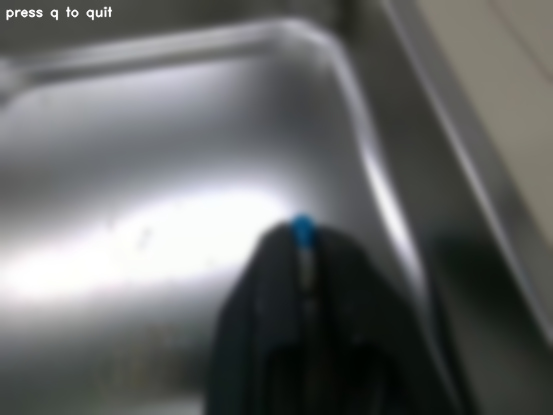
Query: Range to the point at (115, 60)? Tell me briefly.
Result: Roughly 148mm from the viewpoint.
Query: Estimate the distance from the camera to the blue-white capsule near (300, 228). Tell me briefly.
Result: Roughly 99mm.
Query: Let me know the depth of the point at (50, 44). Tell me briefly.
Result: 144mm.
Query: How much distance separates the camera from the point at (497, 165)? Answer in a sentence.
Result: It's 82mm away.
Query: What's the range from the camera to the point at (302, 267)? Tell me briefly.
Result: Roughly 94mm.
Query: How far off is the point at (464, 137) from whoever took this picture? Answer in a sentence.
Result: I'd say 87mm.
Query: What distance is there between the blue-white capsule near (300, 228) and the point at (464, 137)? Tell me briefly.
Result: Somewhere around 50mm.
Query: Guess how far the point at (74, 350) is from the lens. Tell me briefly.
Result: 98mm.
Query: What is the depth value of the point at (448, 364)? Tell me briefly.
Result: About 89mm.
